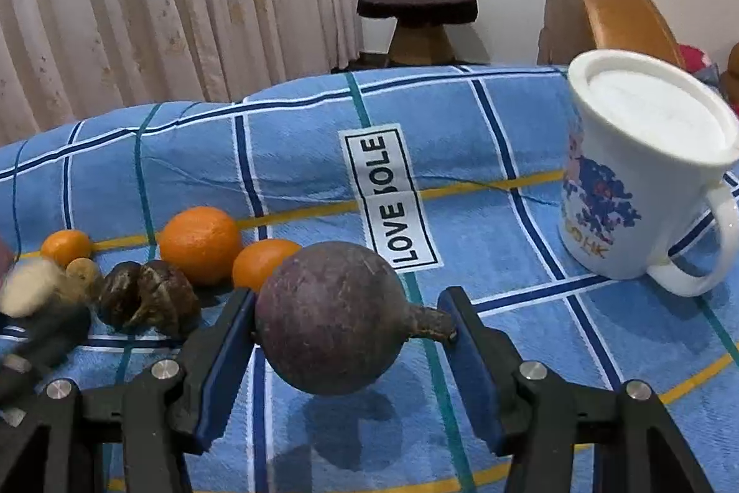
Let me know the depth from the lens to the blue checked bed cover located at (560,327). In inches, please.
6.1 inches.
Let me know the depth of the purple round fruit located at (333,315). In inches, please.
3.7 inches.
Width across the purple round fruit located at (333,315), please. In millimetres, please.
44 millimetres.
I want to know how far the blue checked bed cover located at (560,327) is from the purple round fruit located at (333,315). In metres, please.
0.126 metres.
